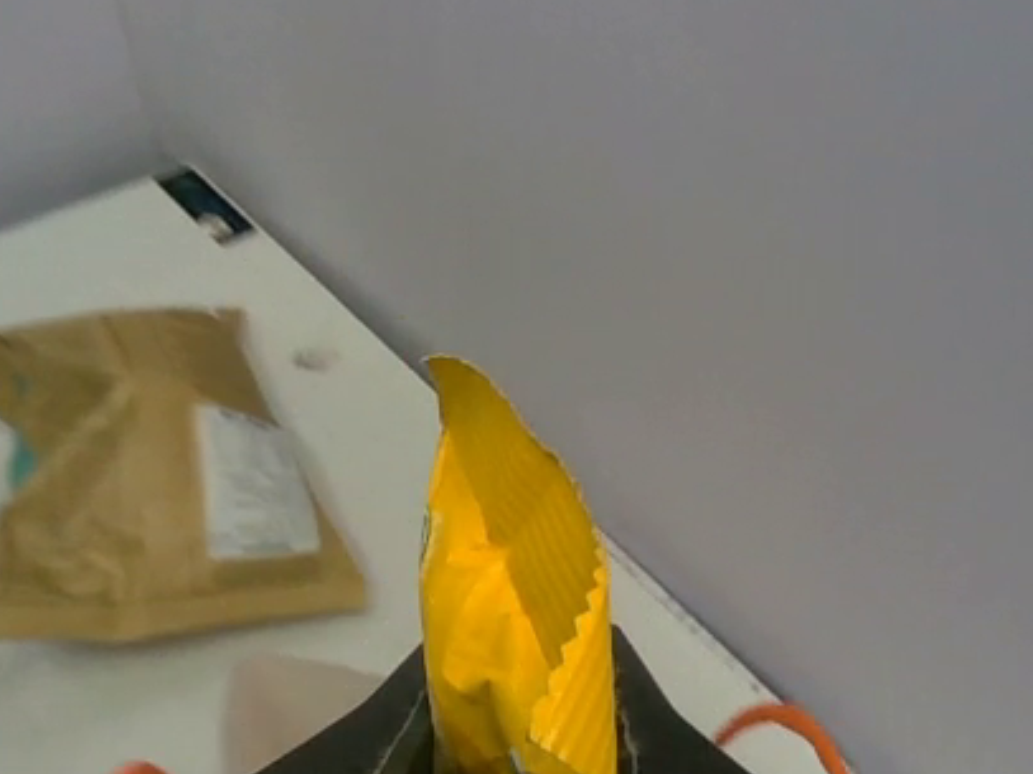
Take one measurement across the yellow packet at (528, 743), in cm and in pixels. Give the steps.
Real span ≈ 1.9 cm
Edge pixels: (437, 745), (614, 742)
Span in pixels = √((614 − 437)² + (745 − 742)²) = 177 px
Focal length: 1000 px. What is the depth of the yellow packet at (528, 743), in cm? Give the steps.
Distance = focal length × real span / span in pixels = 1000 × 1.9 / 177 = 10.7 cm
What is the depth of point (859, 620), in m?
0.514
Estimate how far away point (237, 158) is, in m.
0.785
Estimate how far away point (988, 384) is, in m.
0.385
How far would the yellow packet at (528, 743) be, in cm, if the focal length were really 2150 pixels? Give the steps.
Distance = focal length × real span / span in pixels = 2150 × 1.9 / 177 = 23.1 cm
